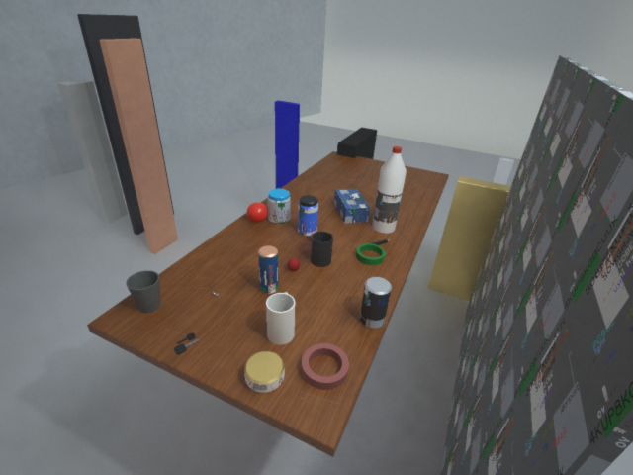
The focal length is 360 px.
Question: Camera distance of the can at [268, 269]?
Answer: 96 centimeters

Question: Camera distance of the point at [432, 241]?
Answer: 282 centimeters

Question: Note to self: check how much farther the point at [359, 290] is from the camera than the cup at [144, 296].
Answer: 16 centimeters

Question: Determine whether the point at [398, 190] is positioned farther from the camera than the point at [51, 279].
Answer: no

